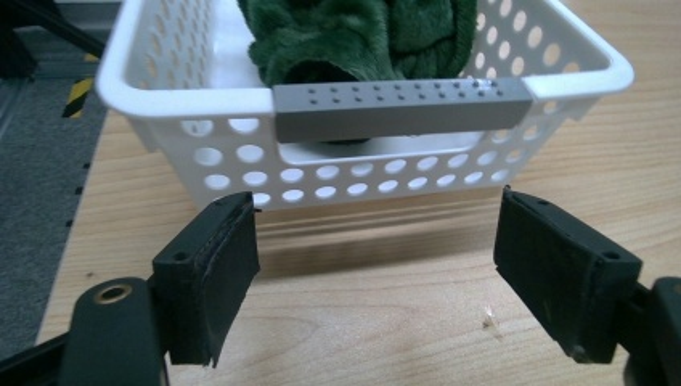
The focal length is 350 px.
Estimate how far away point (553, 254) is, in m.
0.077
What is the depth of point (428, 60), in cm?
19.6
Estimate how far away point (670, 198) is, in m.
0.187
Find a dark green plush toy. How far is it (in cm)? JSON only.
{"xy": [326, 41], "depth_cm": 16.8}
